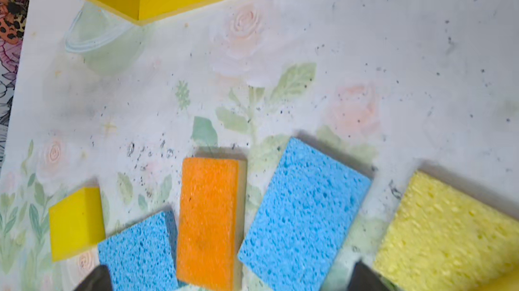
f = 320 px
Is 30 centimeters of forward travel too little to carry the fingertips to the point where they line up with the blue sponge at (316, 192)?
Nope
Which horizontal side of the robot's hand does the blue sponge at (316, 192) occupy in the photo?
Right
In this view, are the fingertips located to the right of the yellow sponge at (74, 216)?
Yep
